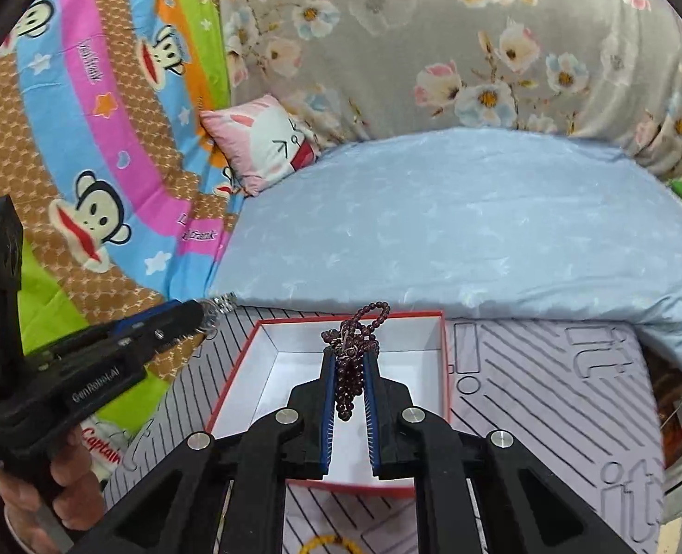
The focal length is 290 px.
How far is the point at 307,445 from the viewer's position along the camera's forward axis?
0.213 ft

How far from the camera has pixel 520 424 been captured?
217 millimetres

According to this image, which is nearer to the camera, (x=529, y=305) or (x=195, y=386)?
(x=529, y=305)

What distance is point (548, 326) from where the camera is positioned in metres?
0.292

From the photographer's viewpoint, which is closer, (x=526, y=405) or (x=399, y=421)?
(x=399, y=421)

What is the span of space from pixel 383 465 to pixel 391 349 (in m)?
0.283

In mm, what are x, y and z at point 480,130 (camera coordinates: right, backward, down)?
(481, -823, -520)

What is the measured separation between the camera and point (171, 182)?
62.4 centimetres

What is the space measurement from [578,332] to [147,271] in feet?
2.390

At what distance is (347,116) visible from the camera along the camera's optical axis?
0.952 m

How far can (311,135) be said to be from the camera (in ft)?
3.377

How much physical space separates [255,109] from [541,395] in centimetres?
107.1

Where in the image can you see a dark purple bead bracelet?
[351,377]

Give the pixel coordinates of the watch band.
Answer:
[219, 305]

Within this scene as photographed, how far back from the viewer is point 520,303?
0.302 meters

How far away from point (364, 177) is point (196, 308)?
66.9cm

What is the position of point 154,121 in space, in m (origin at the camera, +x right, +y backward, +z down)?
(-0.480, -0.543, -0.405)

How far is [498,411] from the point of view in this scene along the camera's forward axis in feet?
0.778

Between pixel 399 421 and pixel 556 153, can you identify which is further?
pixel 556 153

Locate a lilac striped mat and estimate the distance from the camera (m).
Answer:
(534, 382), 0.245 m
